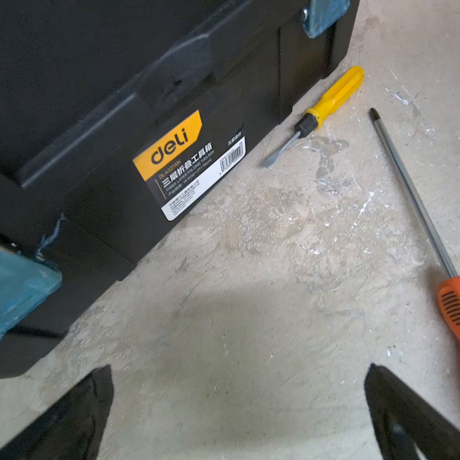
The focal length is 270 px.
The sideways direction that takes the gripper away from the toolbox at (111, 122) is right.
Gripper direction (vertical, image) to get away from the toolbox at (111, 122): down.
